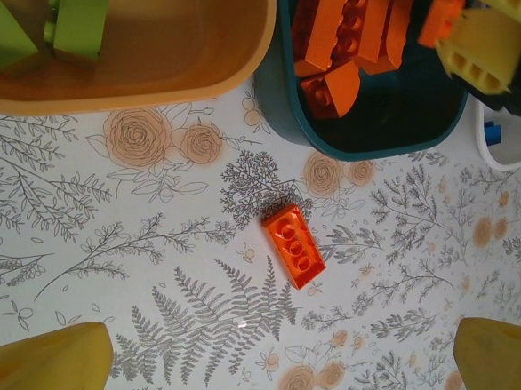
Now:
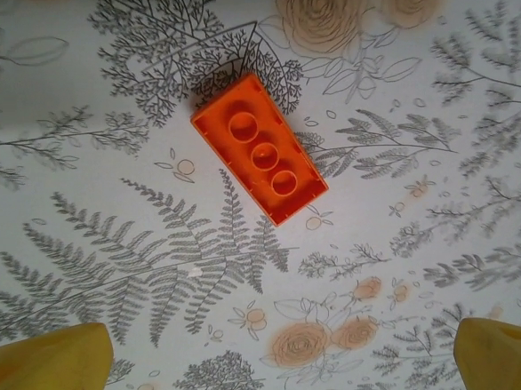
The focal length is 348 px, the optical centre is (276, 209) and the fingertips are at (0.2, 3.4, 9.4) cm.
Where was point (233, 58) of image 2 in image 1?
[282, 196]
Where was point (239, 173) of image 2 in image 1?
[283, 257]
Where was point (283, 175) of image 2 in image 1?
[303, 259]
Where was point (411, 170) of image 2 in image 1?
[362, 259]
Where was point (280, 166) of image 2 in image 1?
[303, 253]
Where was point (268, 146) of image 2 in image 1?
[298, 242]
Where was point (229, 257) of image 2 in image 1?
[264, 313]
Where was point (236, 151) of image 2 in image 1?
[283, 244]
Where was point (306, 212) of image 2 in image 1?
[309, 283]
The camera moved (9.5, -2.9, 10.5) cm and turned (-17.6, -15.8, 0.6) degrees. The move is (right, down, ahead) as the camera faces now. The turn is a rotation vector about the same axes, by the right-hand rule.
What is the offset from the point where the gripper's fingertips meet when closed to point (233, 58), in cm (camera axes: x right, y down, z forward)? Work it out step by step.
Same point in image 1: (282, 196)
Lens distortion: small
Corrected for the turn = (282, 196) rotated by (17.6, 15.8, -0.6) degrees = (385, 79)
Shift in x = 385 - 233 = 152 px
Pixels from centre = 385 - 276 = 109 px
Depth = (focal length * move right - pixels from centre * move ahead) / shift = (348 * 9.5 - 109 * 10.5) / 152 = (3306 - 1144.5) / 152 = 2161.5 / 152 = 14.2 cm
Right of the camera = (x - centre x) * depth / focal length = (233 - 276) * 14.2 / 348 = -1.8 cm
Down from the camera = (y - centre y) * depth / focal length = (58 - 209) * 14.2 / 348 = -6.2 cm
Offset = (right, down, depth) - fingertips = (-1.8, -6.2, 14.2) - (0.2, 3.4, 9.4) = (-2.0, -9.6, 4.8) cm
If I closed now, would that point be between the fingertips? no
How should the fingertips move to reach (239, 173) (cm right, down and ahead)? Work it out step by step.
Same point in image 1: (283, 257)
Lens distortion: small
Corrected for the turn = (283, 257) rotated by (17.6, 15.8, -0.6) degrees = (383, 148)
Shift in x = 383 - 239 = 144 px
Pixels from centre = 383 - 276 = 107 px
Depth = (focal length * move right - pixels from centre * move ahead) / shift = (348 * 9.5 - 107 * 10.5) / 144 = (3306 - 1123.5) / 144 = 2182.5 / 144 = 15.2 cm
Right of the camera = (x - centre x) * depth / focal length = (239 - 276) * 15.2 / 348 = -1.6 cm
Down from the camera = (y - centre y) * depth / focal length = (173 - 209) * 15.2 / 348 = -1.6 cm
Offset = (right, down, depth) - fingertips = (-1.6, -1.6, 15.2) - (0.2, 3.4, 9.4) = (-1.8, -5.0, 5.8) cm
If I closed now, would that point be between the fingertips? no
